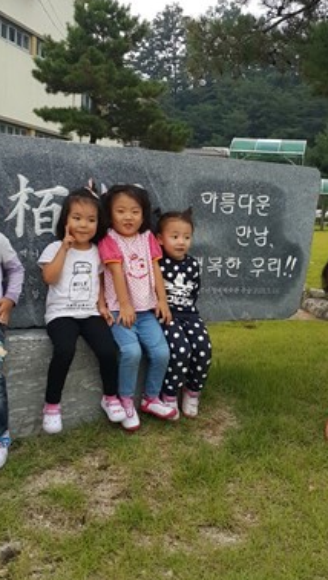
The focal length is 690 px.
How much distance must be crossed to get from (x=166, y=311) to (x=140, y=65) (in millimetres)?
61775

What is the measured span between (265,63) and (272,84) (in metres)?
48.7

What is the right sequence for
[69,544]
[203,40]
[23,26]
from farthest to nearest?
[23,26]
[203,40]
[69,544]

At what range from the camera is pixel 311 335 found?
5719 mm

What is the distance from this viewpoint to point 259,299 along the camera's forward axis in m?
3.74

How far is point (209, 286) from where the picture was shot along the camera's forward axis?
3.65m

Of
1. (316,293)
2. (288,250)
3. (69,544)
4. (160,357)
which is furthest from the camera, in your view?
(316,293)

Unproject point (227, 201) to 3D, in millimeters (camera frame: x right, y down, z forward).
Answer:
(332, -462, 3608)

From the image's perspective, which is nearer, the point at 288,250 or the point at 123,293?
the point at 123,293

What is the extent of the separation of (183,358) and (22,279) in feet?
2.58

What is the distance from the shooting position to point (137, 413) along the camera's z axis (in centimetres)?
319

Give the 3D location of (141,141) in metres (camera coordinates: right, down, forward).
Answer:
(-0.57, -3.83, 17.99)

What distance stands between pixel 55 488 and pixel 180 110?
52708mm

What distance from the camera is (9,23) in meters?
18.3

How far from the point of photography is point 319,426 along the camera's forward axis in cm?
331

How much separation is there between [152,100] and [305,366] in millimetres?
13661

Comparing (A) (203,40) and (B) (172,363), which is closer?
(B) (172,363)

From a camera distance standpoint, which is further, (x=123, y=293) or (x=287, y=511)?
(x=123, y=293)

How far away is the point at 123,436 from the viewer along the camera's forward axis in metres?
3.05

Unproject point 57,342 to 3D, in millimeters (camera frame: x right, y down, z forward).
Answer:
(-447, 220, 2947)

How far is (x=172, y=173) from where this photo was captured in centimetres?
349

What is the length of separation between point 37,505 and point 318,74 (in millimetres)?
4280

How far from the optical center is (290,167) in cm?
365
